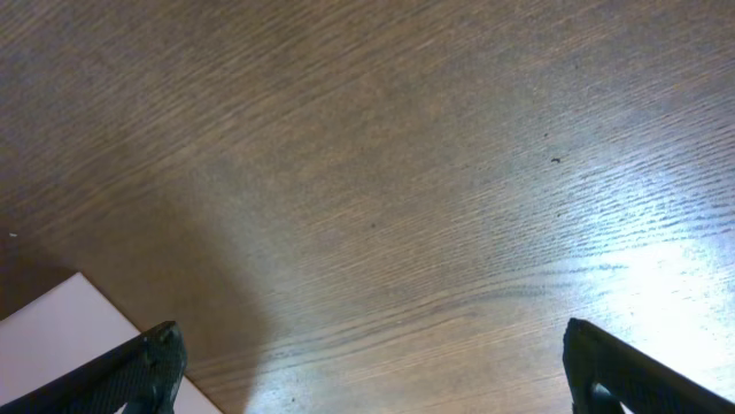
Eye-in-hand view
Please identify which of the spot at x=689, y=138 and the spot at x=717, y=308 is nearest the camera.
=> spot at x=689, y=138
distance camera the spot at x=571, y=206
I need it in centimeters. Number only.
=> 21.2
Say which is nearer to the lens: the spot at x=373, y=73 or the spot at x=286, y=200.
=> spot at x=373, y=73
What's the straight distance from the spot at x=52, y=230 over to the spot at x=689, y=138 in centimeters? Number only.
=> 39.8
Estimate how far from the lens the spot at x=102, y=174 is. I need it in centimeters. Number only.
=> 23.7
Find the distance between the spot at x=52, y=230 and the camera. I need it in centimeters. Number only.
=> 26.0
